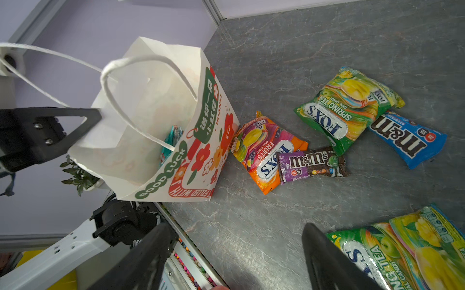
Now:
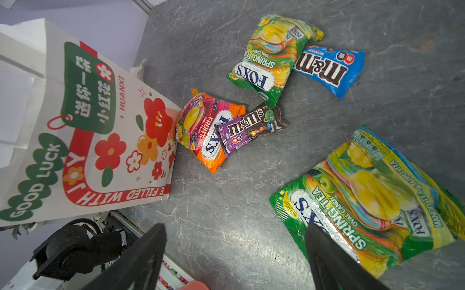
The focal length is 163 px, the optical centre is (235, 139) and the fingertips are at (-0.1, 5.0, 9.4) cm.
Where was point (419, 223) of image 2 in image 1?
out of view
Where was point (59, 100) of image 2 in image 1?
[197, 116]
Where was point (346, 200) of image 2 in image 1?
[407, 269]
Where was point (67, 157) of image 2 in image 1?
[184, 159]
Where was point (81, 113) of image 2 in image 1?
[202, 127]
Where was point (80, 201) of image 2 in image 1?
[171, 192]
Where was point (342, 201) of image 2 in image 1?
[403, 268]
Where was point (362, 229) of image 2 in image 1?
out of view
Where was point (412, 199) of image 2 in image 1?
out of view
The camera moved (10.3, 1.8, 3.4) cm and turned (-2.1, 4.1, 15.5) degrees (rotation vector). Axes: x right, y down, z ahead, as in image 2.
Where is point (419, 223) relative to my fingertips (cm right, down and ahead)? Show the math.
Match in image 1: out of view, so can't triangulate
Estimated depth ≈ 15.6 cm
Right of the camera ≈ 17.6 cm
Down from the camera ≈ 7.5 cm
From the fingertips = (right, down, depth) − fingertips = (17.6, 7.5, 15.6) − (-0.1, 5.0, 9.4) = (17.7, 2.5, 6.2) cm
Between the fingers? no
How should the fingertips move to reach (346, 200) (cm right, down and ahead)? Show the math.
Match in image 1: (407, 269)
Lens distortion: small
With the camera's turn undone = (407, 269) rotated by (2.1, -4.1, -15.5) degrees = (405, 207)
Parallax in x = 405 − 346 = 59 px
Pixels from centre = 405 − 235 = 170 px
Depth = (focal length × move right − pixels from centre × move ahead) / parallax = (163 × 10.3 − 170 × 3.4) / 59 = (1678.9 − 578) / 59 = 1100.9 / 59 = 18.7 cm
Right of the camera ≈ 12.7 cm
Down from the camera ≈ 6.6 cm
From the fingertips = (right, down, depth) − fingertips = (12.7, 6.6, 18.7) − (-0.1, 5.0, 9.4) = (12.8, 1.6, 9.3) cm
Between the fingers? no
